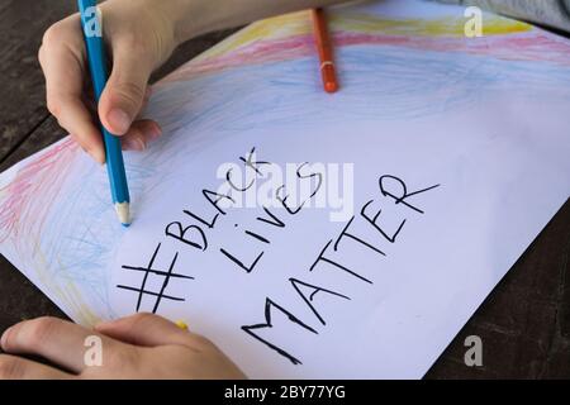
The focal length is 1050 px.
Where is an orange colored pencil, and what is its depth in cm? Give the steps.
Location: (324, 51)
Edge pixels: (317, 9), (332, 91)
Span in pixels = sqrt((332 - 317)^2 + (91 - 9)^2) = 83 px
Real span: about 5.7 cm
Distance = focal length * real span / span in pixels = 1050 * 5.7 / 83 = 72.1 cm
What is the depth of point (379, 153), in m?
0.65
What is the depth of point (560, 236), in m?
0.60
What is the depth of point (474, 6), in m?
0.74
